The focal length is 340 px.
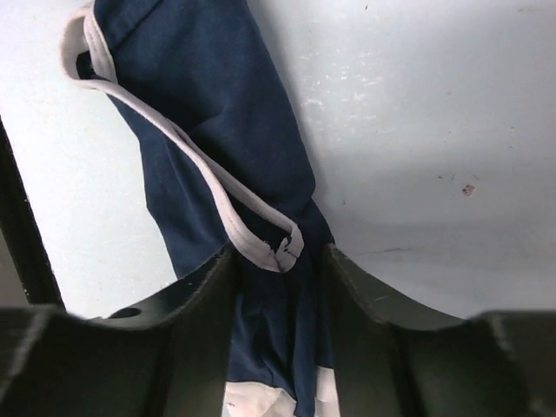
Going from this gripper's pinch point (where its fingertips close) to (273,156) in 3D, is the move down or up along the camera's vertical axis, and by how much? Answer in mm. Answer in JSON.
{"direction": "up", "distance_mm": 38}

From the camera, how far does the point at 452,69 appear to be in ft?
0.384

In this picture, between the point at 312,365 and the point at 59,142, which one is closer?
the point at 312,365

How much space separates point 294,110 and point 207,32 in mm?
44

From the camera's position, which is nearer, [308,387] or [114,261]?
[308,387]

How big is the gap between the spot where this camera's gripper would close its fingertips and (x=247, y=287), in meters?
0.022

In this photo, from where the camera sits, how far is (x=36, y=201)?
0.215m

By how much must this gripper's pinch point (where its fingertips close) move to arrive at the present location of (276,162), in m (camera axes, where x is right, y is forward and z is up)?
(-0.001, -0.016, 0.036)

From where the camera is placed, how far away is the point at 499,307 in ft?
0.451

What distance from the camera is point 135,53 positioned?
0.456ft

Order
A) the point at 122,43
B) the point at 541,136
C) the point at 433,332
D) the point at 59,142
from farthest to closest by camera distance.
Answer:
the point at 59,142 → the point at 122,43 → the point at 541,136 → the point at 433,332

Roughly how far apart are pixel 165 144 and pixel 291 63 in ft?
0.204

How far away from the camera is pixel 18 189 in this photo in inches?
9.48

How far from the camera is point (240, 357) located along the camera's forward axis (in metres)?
0.158

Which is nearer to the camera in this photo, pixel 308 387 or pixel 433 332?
pixel 433 332

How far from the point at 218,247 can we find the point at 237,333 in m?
0.039

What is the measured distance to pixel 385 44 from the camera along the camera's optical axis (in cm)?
12.1

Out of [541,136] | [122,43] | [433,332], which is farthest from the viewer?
[122,43]

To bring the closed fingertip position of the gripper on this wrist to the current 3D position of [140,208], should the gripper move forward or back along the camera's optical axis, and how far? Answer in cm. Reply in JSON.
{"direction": "forward", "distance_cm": 3.7}

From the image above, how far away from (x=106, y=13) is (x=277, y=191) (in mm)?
98

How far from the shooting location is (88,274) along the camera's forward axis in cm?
22.1

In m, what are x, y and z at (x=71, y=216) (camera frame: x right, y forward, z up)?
(-0.130, 0.208, -0.004)

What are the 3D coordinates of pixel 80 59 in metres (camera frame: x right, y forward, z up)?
(-0.086, 0.144, 0.065)

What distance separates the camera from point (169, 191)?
0.515ft

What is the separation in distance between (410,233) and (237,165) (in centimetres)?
7.6

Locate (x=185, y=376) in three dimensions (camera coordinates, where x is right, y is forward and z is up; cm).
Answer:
(-1.8, 6.3, -3.1)
